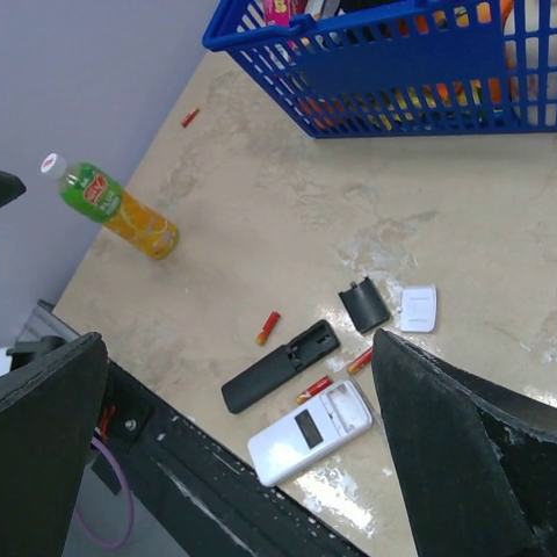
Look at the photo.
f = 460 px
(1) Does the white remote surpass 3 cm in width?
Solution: Yes.
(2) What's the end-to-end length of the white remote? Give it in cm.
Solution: 13.1
